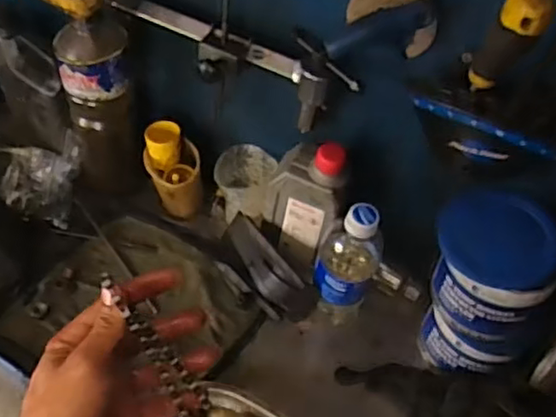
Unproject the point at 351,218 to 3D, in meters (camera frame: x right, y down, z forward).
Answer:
(0.071, 0.010, 0.620)

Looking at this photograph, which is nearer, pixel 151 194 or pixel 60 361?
pixel 60 361

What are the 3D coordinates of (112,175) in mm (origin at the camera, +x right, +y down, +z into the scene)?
(-198, -40, 750)

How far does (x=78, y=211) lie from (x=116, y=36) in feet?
0.77

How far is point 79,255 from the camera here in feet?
2.44

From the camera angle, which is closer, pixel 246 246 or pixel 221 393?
pixel 221 393

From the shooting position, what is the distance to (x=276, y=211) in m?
0.69

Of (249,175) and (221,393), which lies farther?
(249,175)

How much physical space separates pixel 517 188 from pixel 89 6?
1.375 ft

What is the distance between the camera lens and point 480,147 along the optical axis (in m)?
0.55

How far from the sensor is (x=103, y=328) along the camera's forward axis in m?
0.43

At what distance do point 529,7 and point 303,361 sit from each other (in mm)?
458

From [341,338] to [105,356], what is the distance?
0.36 m

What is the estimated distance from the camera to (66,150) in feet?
2.46

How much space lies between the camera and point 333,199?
641 mm

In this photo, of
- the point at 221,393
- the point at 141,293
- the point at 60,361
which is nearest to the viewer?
the point at 60,361

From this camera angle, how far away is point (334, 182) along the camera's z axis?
636 mm

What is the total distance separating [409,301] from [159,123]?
1.159ft

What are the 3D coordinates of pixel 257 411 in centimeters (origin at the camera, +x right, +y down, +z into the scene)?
(-2.0, 19.7, 62.4)

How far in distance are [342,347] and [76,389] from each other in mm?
388

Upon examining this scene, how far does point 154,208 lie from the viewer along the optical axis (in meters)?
0.77

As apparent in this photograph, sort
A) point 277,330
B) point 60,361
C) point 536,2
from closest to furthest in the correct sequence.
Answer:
point 536,2, point 60,361, point 277,330

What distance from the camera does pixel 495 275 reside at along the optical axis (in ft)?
1.97
